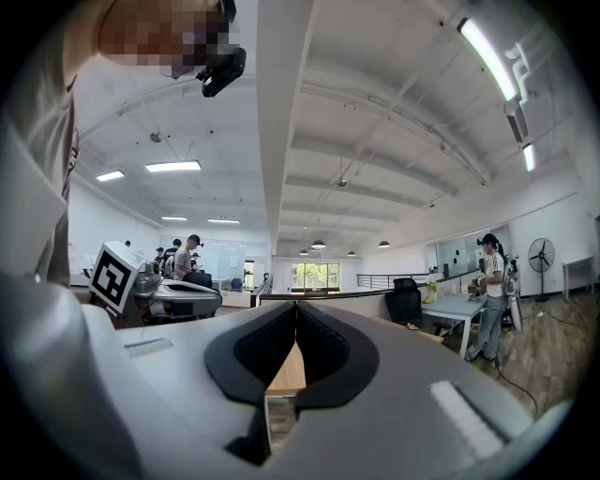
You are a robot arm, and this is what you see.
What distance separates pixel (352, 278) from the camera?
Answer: Roughly 6.41 meters.
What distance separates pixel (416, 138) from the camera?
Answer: Roughly 2.03 meters.
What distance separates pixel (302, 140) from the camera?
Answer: Roughly 2.50 meters.
